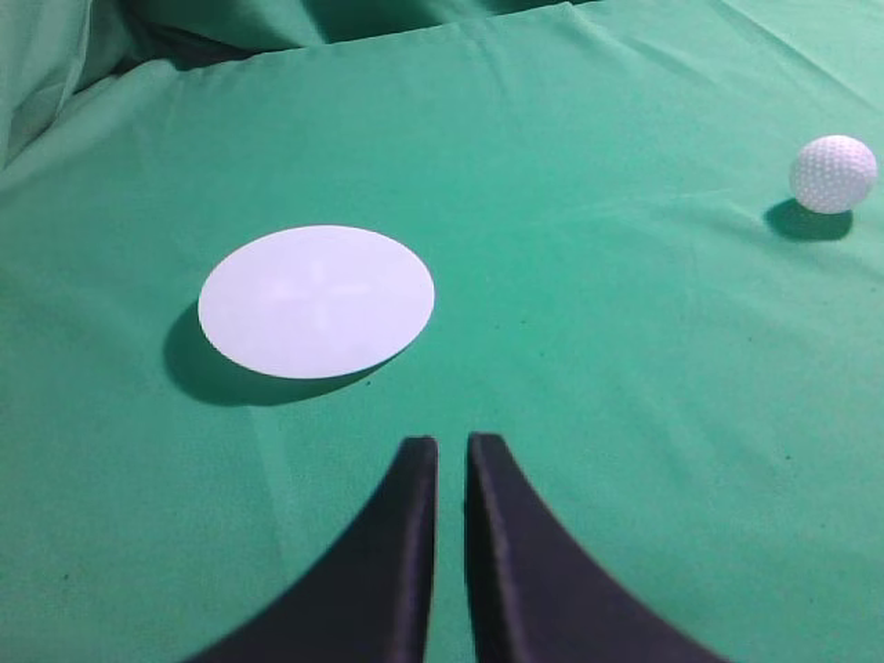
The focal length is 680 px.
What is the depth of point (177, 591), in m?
0.242
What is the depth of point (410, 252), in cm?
37.5
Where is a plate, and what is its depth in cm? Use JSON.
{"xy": [316, 300], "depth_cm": 34.8}
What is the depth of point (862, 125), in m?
0.433
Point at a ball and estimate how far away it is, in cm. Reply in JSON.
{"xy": [833, 174], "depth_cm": 34.3}
